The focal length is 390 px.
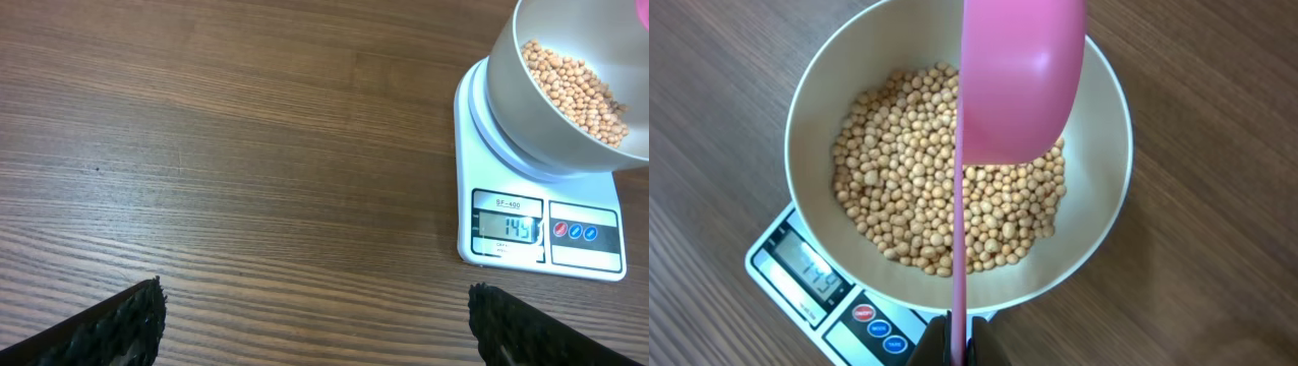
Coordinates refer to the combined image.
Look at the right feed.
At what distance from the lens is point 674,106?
1.001 ft

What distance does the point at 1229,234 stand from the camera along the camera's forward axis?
11.06 inches

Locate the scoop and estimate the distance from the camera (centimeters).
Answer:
(1023, 58), 10.7 centimeters

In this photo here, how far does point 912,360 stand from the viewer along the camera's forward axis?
70 millimetres

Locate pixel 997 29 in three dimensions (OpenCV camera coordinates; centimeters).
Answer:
(0.6, -4.1, 10.6)

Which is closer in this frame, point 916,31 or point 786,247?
point 916,31

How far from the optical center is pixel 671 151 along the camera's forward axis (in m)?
0.30

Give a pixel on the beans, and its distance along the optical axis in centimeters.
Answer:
(904, 167), 23.2 centimeters

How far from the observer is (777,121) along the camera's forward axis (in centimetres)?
30.2

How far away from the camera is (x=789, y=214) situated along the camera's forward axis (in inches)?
10.33

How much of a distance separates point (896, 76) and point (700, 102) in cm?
18.2

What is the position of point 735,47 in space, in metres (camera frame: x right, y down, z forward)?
(-0.197, -0.113, 0.318)

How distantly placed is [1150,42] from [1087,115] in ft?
0.48

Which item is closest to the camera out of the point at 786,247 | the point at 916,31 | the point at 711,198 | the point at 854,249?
the point at 854,249

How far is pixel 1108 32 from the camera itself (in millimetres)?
320

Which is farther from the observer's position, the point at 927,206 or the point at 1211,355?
the point at 1211,355

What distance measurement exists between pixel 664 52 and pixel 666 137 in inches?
3.01

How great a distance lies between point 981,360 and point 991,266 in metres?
0.16

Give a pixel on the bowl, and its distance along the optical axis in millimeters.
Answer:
(812, 102), 203 millimeters

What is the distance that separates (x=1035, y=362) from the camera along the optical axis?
26.0 centimetres
